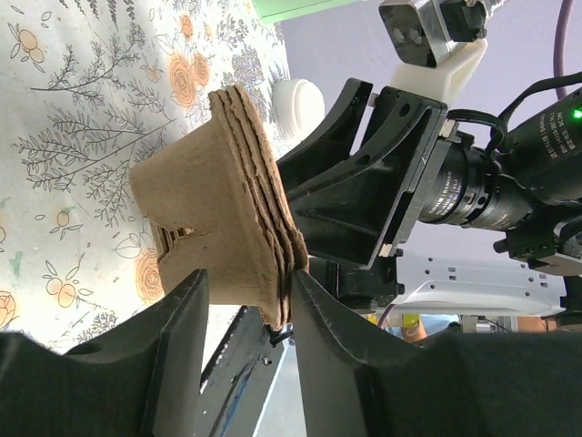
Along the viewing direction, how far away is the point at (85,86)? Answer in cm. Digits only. 22.6
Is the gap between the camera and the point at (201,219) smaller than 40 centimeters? Yes
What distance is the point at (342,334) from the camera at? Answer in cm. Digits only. 8.3
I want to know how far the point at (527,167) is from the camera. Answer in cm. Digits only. 25.4
